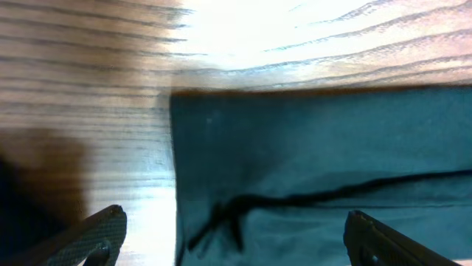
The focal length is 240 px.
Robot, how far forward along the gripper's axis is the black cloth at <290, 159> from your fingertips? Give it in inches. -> 2.5 in.
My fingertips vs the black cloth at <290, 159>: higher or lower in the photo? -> Lower.
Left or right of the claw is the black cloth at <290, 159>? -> Right.
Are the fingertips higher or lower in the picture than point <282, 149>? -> Lower.
